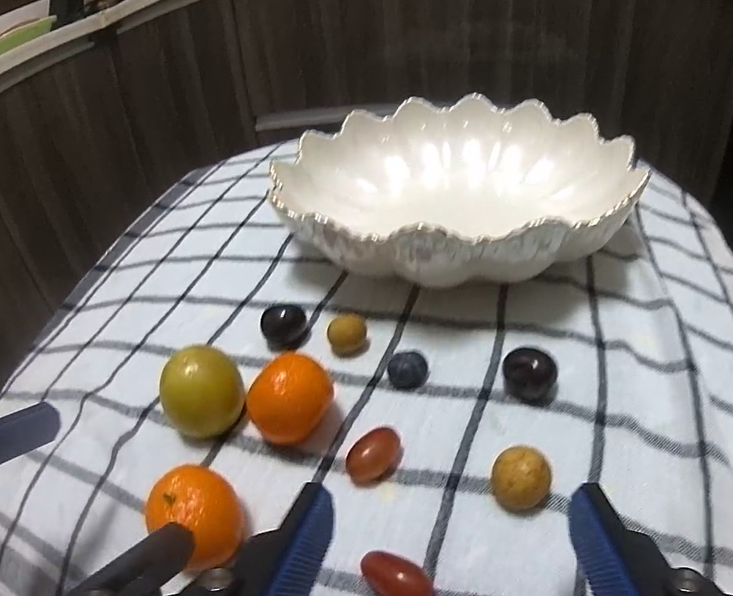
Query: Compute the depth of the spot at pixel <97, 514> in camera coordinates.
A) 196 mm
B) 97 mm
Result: A
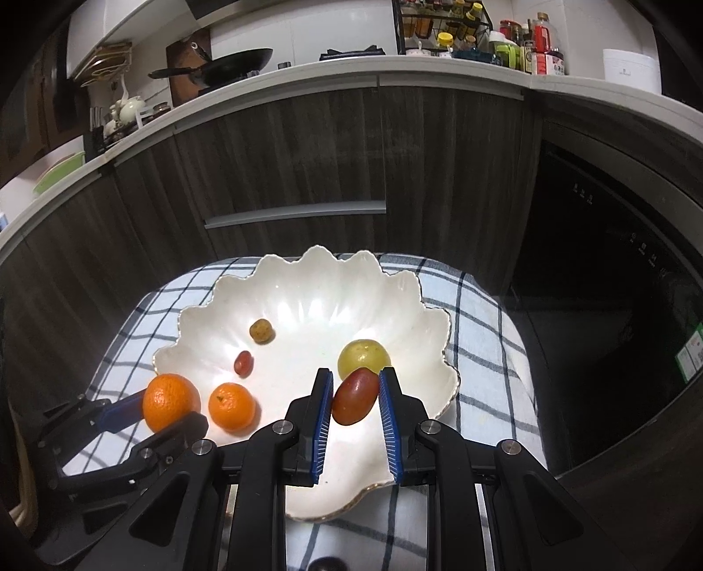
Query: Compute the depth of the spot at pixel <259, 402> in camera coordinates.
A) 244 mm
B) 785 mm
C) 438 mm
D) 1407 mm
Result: A
